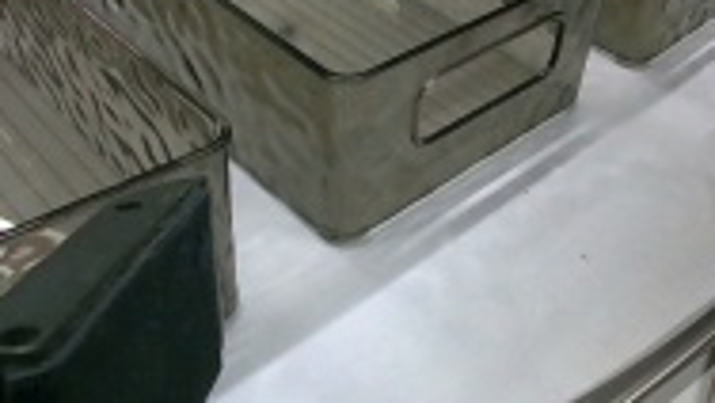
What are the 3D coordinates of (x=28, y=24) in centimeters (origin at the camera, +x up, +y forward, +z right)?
(7.1, 34.5, -13.0)

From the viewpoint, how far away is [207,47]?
0.315m

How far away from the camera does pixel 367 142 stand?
11.16 inches

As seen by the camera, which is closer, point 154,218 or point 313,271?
point 154,218

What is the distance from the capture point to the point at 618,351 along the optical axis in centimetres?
27.7

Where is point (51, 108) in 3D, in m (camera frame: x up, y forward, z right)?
(0.040, 0.363, -0.126)

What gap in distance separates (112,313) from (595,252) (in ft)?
0.860

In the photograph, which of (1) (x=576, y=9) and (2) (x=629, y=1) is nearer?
(1) (x=576, y=9)

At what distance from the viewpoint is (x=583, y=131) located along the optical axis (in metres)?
0.365

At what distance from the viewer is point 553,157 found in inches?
13.85

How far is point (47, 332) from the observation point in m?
0.068

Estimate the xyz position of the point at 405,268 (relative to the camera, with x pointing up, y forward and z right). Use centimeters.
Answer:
(-2.4, 30.5, 1.8)

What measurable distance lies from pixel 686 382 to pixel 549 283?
59 millimetres

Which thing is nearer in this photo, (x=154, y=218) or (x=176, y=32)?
(x=154, y=218)

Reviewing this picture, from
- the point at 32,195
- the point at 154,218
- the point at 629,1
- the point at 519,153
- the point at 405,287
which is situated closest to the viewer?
the point at 154,218

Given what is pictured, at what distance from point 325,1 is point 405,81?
17.6cm

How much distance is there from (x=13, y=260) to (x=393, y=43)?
0.787 feet

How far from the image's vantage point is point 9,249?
207mm

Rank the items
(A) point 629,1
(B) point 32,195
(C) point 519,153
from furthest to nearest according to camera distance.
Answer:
(A) point 629,1, (C) point 519,153, (B) point 32,195

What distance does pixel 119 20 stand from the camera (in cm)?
37.0

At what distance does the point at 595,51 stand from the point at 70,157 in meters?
0.252

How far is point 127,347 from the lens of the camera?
0.077 metres

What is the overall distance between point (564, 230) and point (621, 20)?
0.135 meters
